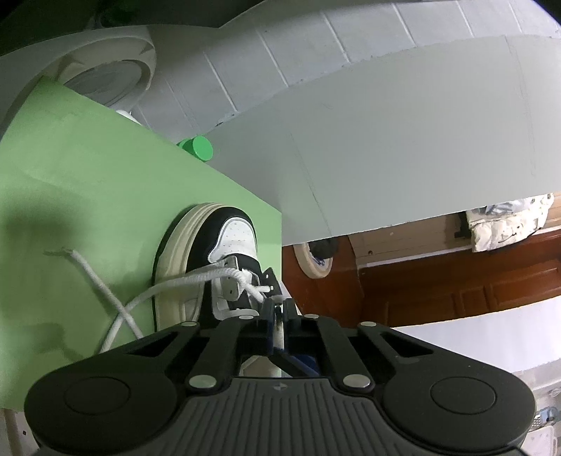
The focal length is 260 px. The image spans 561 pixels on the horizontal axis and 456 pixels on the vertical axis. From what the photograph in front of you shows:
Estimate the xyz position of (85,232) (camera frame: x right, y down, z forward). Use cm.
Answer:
(-17.8, -1.1, 18.5)

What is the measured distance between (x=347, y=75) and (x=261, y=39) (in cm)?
14.4

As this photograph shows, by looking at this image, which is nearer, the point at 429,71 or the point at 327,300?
the point at 429,71

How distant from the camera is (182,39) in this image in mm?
322

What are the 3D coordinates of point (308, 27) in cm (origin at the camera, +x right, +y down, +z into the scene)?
(3.6, -31.3, 27.6)

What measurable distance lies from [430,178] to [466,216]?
1576mm

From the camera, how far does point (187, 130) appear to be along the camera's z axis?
0.441 meters

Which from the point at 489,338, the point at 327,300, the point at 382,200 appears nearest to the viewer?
the point at 382,200

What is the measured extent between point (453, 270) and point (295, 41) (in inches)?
81.68

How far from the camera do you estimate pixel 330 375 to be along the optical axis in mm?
68

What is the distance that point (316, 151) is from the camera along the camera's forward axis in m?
0.400

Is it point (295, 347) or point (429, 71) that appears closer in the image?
point (295, 347)

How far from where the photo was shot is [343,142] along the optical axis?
377mm

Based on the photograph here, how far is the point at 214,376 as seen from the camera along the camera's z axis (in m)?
0.060

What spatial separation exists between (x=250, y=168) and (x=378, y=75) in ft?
0.900

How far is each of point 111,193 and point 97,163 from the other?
35 mm

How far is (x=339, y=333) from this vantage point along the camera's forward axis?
0.301ft

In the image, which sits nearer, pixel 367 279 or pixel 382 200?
pixel 382 200

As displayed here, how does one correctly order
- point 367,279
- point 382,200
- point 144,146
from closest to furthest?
point 144,146, point 382,200, point 367,279

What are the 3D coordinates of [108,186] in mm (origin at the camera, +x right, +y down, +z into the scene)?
(-172, -57, 211)

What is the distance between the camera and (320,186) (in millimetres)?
436

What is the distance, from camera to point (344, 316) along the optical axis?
1.745m

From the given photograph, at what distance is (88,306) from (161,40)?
456 mm
